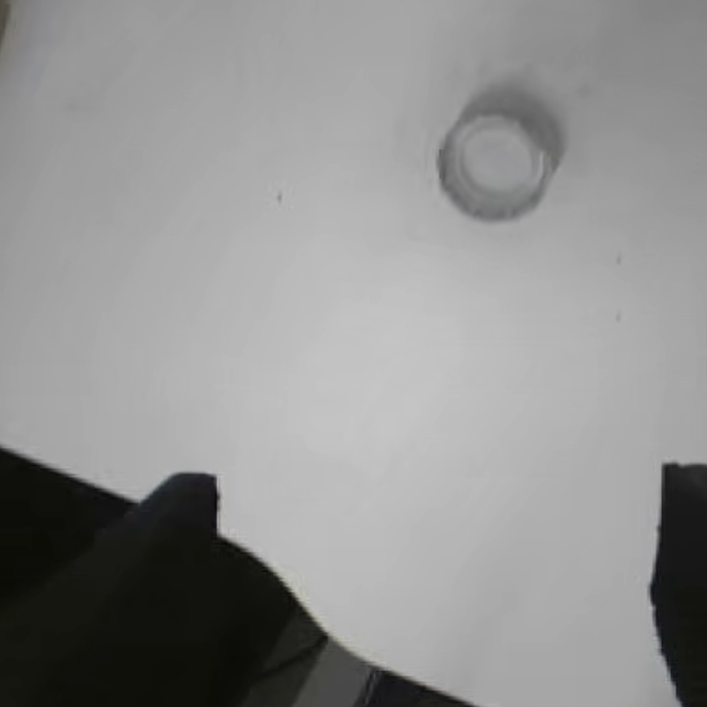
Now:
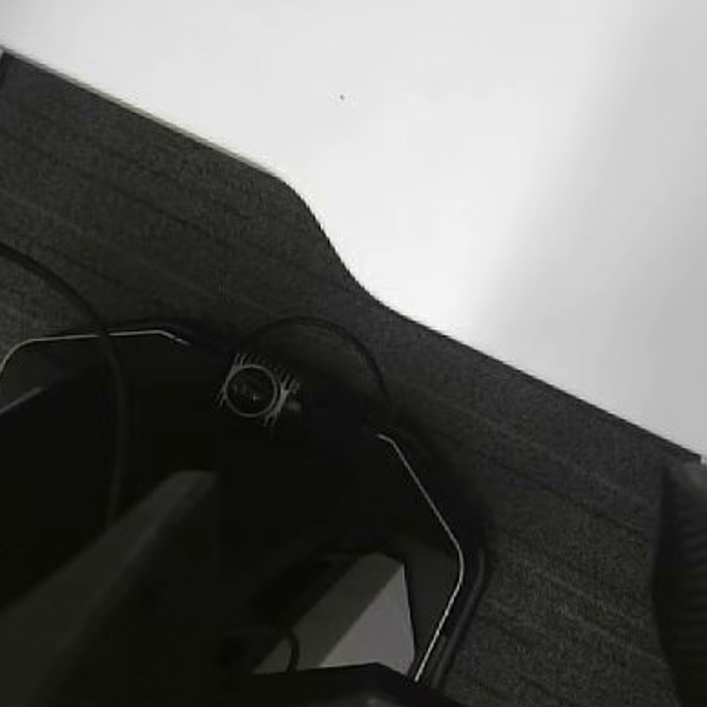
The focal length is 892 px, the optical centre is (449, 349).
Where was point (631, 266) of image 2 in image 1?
[593, 655]
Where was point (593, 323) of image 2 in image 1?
[558, 697]
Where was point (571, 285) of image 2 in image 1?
[536, 666]
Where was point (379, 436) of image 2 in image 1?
hidden
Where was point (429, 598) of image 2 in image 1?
hidden
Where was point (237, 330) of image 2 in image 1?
hidden
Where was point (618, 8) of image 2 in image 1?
[573, 425]
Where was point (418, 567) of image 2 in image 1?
hidden
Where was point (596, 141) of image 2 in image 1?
[555, 547]
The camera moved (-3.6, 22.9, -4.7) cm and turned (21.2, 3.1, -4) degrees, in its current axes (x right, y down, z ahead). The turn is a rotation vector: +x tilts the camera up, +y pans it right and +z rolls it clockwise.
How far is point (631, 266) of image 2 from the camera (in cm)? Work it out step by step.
Same point in image 1: (593, 655)
Lens distortion: small
With the camera's turn undone = (593, 655) rotated by (-21.2, -3.1, 4) degrees = (532, 1107)
Shift in y = 1107 - 266 = 841 px
Pixels from centre = 1107 - 349 = 758 px
Depth = (focal length * move down - pixels from centre * move ahead) / shift = (892 * 22.9 - 758 * (-4.7)) / 841 = (20426.8 - (-3562.6)) / 841 = 23989.4 / 841 = 28.5 cm
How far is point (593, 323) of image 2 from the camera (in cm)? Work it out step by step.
Same point in image 1: (558, 697)
Lens distortion: small
With the camera's turn undone = (558, 697) rotated by (-21.2, -3.1, 4) degrees = (487, 1171)
Shift in y = 1171 - 323 = 848 px
Pixels from centre = 1171 - 349 = 822 px
Depth = (focal length * move down - pixels from centre * move ahead) / shift = (892 * 22.9 - 822 * (-4.7)) / 848 = (20426.8 - (-3863.4)) / 848 = 24290.2 / 848 = 28.6 cm
